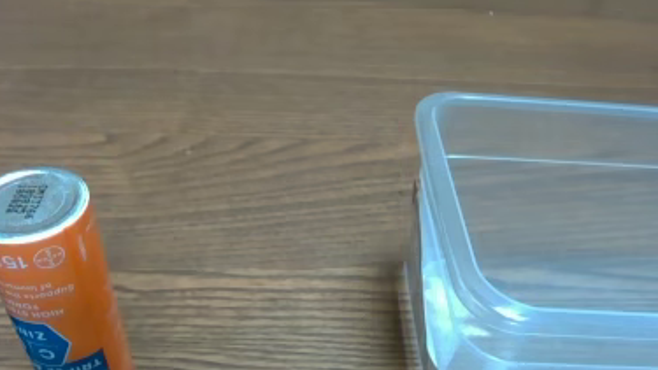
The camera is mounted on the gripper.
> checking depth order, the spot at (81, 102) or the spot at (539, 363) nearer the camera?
the spot at (539, 363)
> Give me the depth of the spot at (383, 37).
53.5 centimetres
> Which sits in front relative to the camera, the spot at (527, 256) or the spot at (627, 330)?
the spot at (627, 330)
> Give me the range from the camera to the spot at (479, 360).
19.6 centimetres
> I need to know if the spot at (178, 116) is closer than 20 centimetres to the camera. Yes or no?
no
